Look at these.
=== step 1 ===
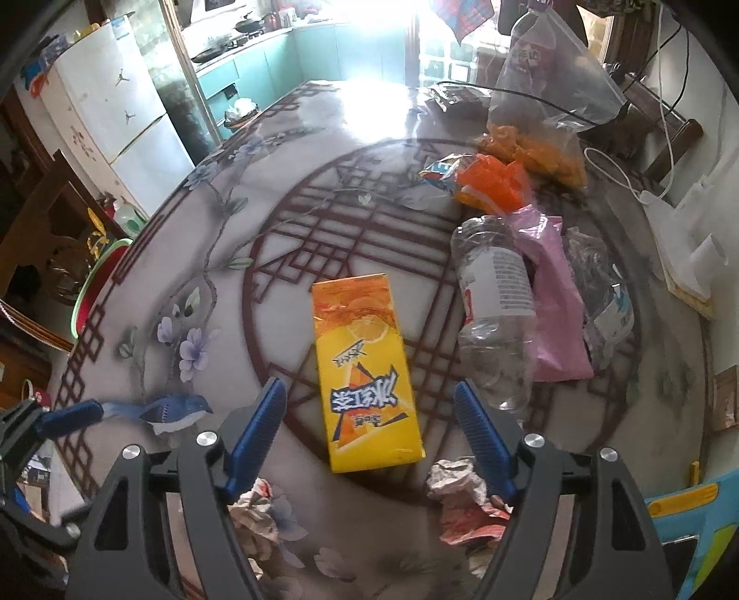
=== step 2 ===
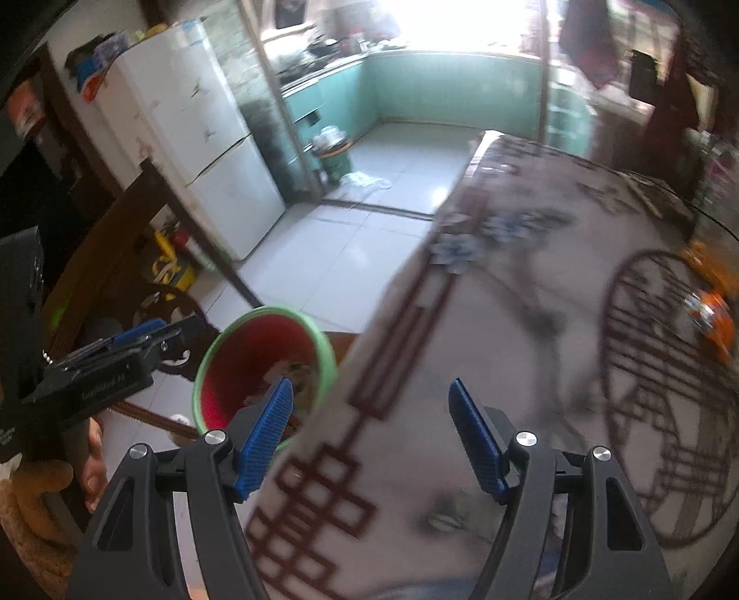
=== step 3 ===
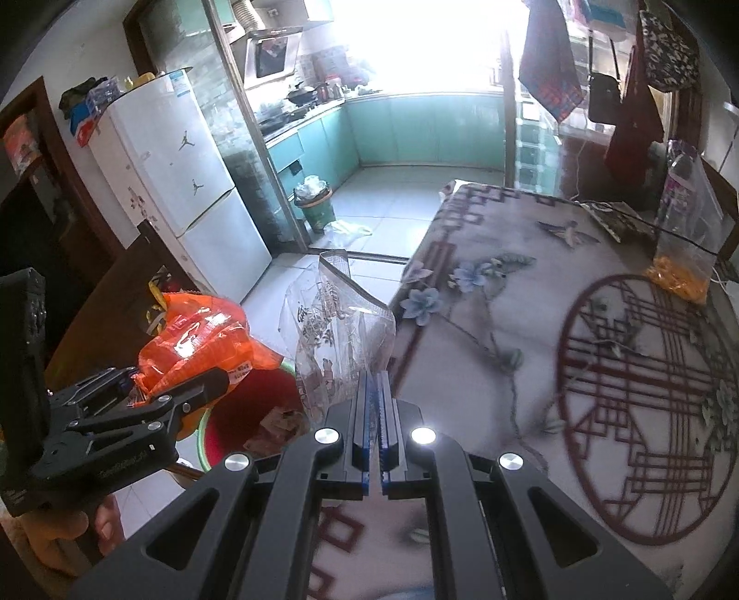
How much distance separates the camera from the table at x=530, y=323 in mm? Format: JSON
{"estimate_mm": 333}
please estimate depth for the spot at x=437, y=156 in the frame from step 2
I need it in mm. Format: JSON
{"estimate_mm": 1814}
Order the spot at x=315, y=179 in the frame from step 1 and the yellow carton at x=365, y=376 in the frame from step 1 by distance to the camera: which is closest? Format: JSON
{"estimate": "yellow carton at x=365, y=376 in the frame from step 1"}
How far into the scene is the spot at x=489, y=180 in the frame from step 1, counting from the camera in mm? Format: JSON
{"estimate_mm": 229}
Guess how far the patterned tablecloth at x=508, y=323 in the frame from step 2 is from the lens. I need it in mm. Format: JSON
{"estimate_mm": 267}
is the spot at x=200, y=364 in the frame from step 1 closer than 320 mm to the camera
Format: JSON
{"estimate": true}
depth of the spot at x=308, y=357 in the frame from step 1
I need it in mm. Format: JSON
{"estimate_mm": 222}
